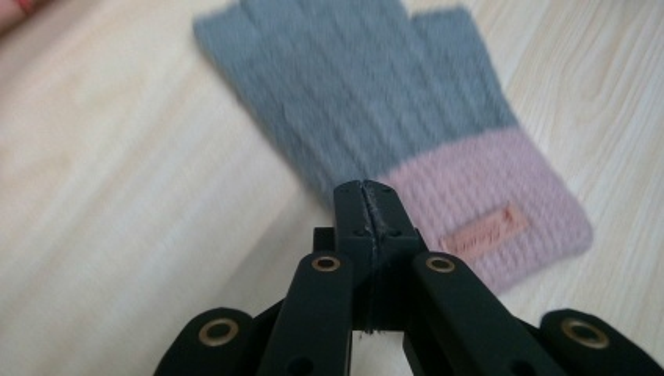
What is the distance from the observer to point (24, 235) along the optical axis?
118 millimetres

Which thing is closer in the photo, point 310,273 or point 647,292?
point 310,273

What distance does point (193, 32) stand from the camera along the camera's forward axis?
0.482 ft

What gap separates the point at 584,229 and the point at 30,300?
0.208m

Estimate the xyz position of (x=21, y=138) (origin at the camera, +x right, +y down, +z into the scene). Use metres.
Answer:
(-0.117, -0.019, 0.127)

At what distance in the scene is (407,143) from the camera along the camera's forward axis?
0.139 metres

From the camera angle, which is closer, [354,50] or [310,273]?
[310,273]

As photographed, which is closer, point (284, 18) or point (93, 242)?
point (93, 242)

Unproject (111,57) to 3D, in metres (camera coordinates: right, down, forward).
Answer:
(-0.091, -0.054, 0.140)

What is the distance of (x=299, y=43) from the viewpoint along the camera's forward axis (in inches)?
5.93

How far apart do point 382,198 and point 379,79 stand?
74 millimetres

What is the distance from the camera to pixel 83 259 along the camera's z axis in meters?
0.118

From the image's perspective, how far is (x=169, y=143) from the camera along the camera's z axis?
13.2 centimetres

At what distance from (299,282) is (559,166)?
0.134 meters

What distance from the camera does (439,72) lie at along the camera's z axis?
153mm

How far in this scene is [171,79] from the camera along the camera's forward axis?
140 mm

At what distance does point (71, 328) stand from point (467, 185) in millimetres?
145

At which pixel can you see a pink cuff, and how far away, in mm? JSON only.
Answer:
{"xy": [486, 191], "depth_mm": 130}
